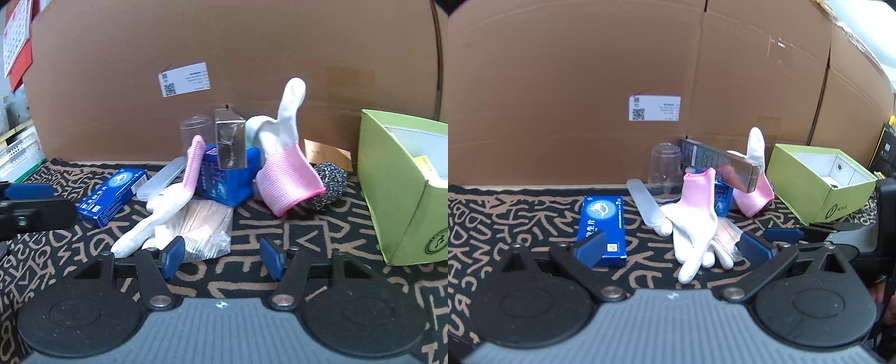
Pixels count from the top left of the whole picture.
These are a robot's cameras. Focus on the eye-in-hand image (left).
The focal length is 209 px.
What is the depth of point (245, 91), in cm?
26.3
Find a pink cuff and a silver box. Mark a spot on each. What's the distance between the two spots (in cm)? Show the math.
Pink cuff: pixel (193, 164), depth ≈ 20.2 cm
Silver box: pixel (229, 142), depth ≈ 15.6 cm
Difference in the image plane ≈ 3.6 cm
Depth difference = 20.2 − 15.6 = 4.6 cm
Distance = √(difference in the image plane² + depth difference²) = √(3.6² + 4.6²) = 5.8 cm
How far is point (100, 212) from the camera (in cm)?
22.1
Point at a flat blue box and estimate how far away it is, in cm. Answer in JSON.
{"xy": [112, 193], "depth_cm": 25.4}
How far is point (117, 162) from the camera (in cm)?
40.1
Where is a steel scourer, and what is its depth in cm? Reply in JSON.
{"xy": [328, 185], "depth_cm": 19.2}
